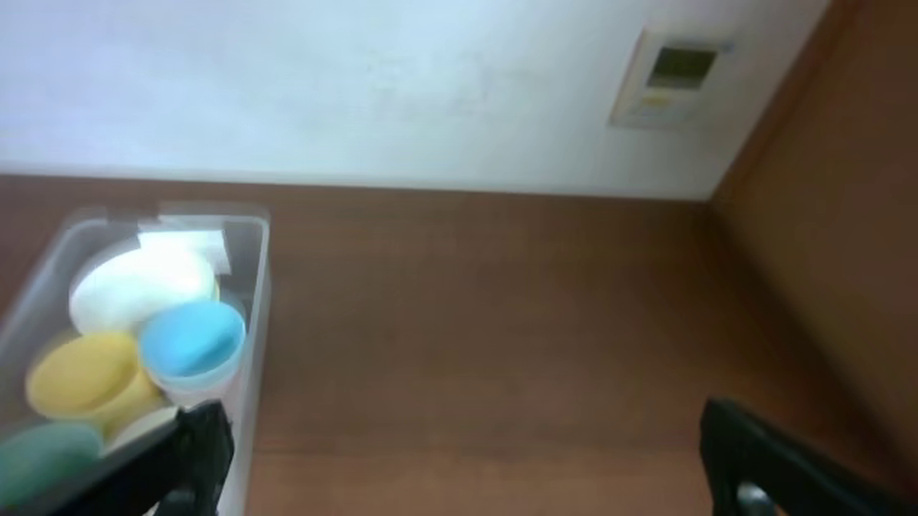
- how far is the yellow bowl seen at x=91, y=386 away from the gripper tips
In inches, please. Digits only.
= 15.8
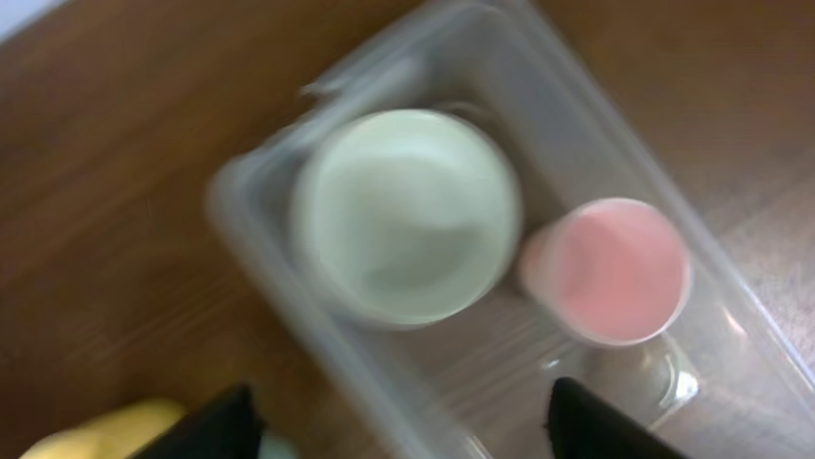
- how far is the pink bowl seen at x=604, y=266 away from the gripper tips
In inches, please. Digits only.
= 6.5
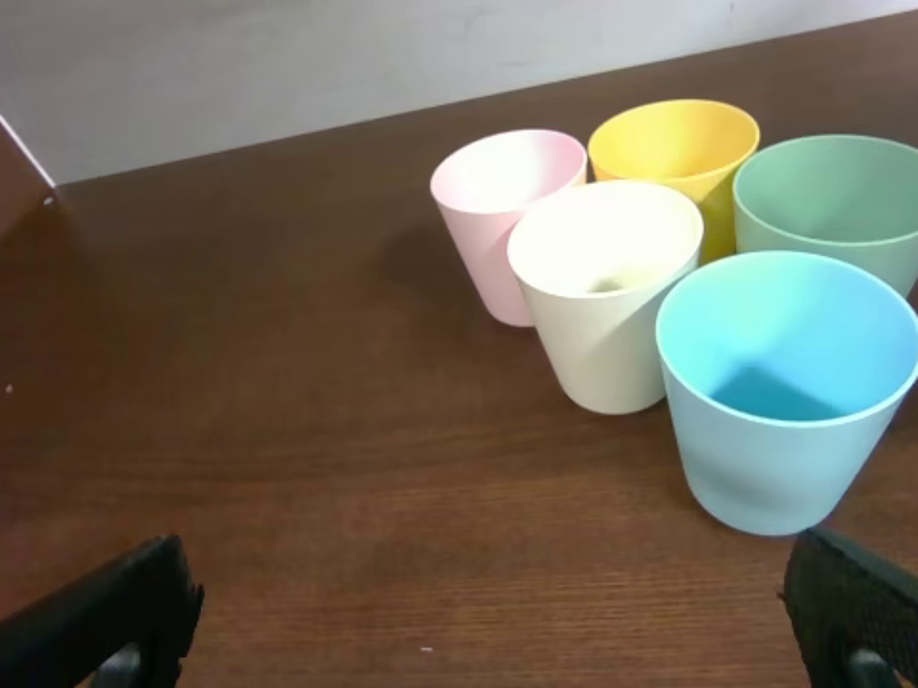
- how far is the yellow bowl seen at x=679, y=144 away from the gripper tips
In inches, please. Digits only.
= 11.0
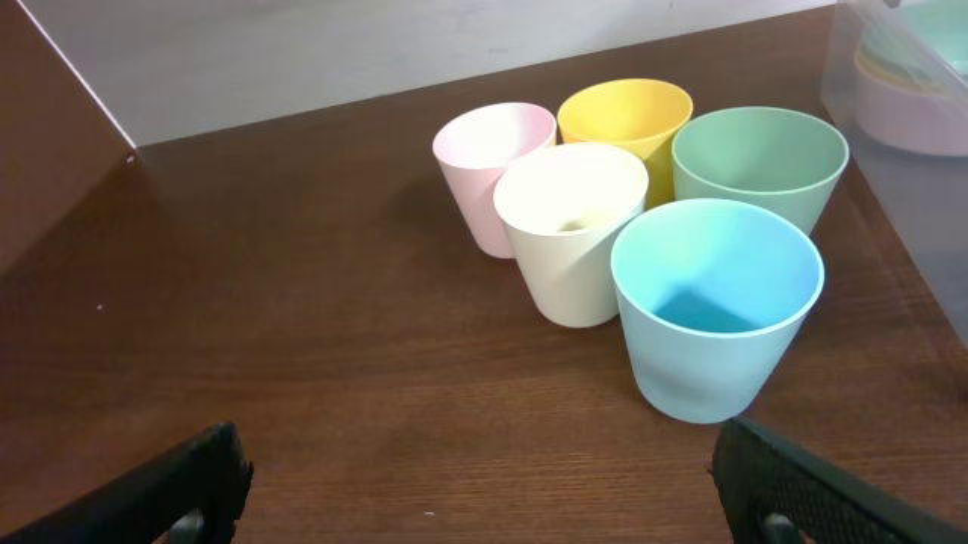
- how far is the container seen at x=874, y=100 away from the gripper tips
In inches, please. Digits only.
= 13.6
